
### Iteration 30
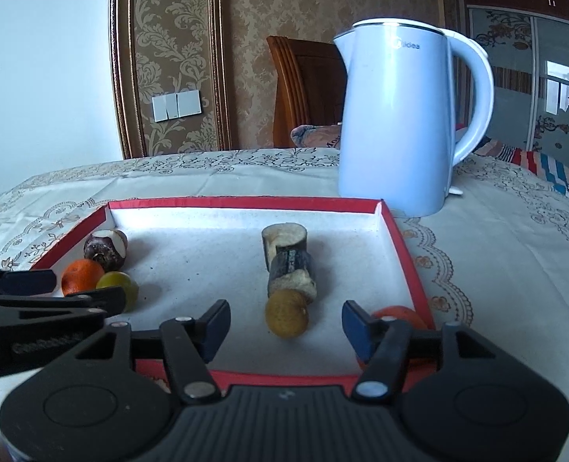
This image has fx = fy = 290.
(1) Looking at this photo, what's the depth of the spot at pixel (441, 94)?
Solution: 0.28 m

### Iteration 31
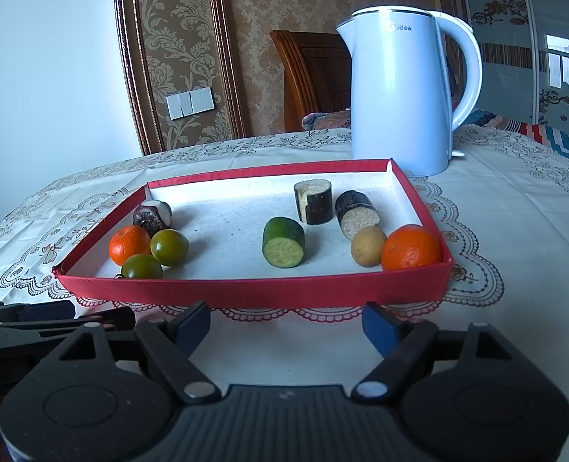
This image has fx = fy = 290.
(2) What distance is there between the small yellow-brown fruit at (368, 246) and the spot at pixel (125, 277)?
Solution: 0.19 m
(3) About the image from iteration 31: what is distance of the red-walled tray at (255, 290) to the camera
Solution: 0.18 m
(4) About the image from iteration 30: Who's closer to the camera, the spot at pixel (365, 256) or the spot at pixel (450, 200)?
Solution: the spot at pixel (365, 256)
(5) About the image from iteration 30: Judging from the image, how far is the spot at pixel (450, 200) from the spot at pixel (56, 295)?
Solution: 0.48 m
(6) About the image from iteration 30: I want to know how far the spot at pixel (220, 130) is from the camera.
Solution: 1.06 m
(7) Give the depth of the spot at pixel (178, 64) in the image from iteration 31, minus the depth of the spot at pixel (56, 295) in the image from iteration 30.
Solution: 0.67 m
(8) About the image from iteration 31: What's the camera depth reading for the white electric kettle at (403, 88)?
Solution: 0.32 m
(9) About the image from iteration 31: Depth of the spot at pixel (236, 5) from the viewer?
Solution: 0.95 m
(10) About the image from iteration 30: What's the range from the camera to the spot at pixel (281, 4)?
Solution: 1.03 m
